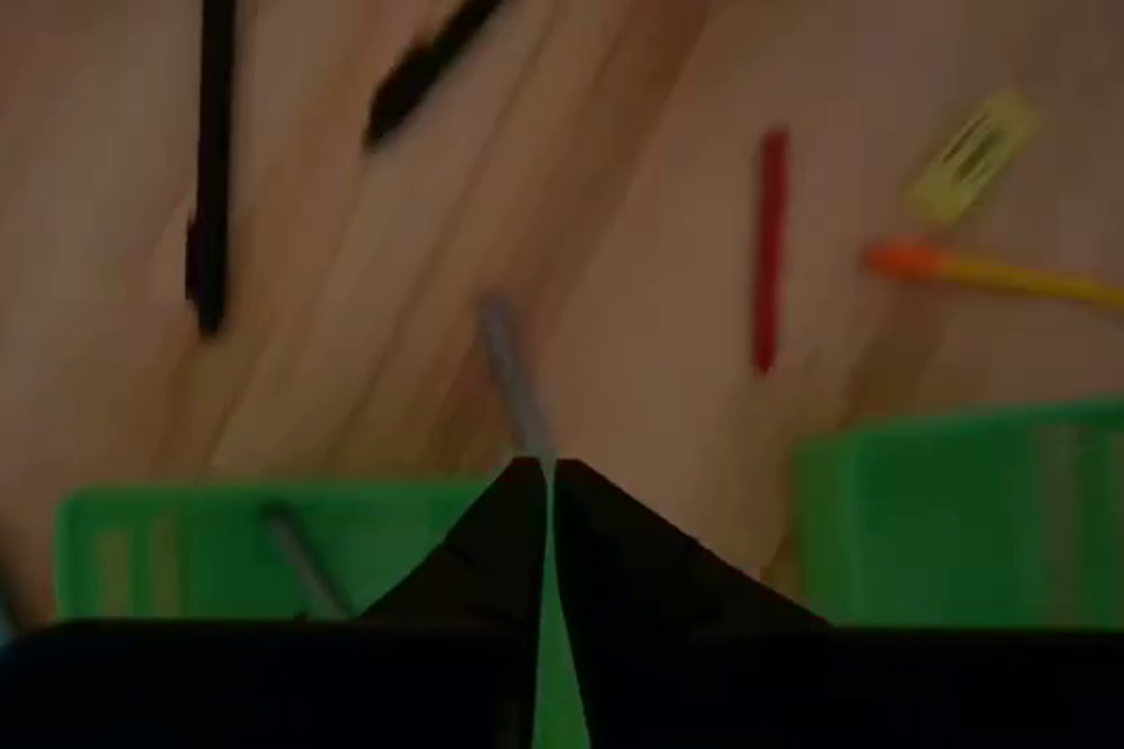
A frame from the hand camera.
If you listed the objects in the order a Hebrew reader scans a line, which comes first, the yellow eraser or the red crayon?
the yellow eraser
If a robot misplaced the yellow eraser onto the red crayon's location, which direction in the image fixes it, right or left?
right
